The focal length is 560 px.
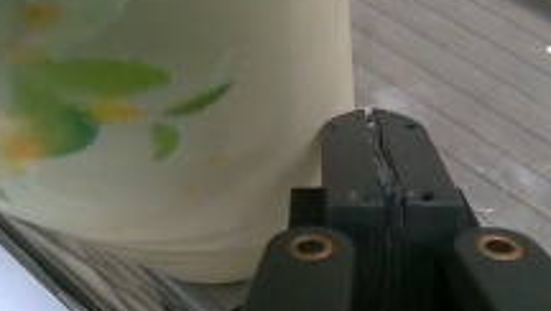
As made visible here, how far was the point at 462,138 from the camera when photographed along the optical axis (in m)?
0.16

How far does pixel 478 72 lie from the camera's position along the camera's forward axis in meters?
0.17

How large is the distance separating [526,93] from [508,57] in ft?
0.04

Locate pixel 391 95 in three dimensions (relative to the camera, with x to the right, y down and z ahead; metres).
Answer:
(0.037, -0.019, 0.171)

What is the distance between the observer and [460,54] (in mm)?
172

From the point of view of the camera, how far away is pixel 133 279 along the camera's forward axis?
167 millimetres

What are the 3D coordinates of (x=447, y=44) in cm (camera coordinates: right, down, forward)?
(5.6, -3.6, 17.4)

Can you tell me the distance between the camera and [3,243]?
6.95 inches

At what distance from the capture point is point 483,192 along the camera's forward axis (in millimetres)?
157

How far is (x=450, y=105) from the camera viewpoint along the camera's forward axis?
16.7cm

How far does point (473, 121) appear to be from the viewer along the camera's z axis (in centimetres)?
16.5

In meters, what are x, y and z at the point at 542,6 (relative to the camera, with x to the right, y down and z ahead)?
(0.087, -0.049, 0.172)

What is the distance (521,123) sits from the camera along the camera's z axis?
16.2 cm
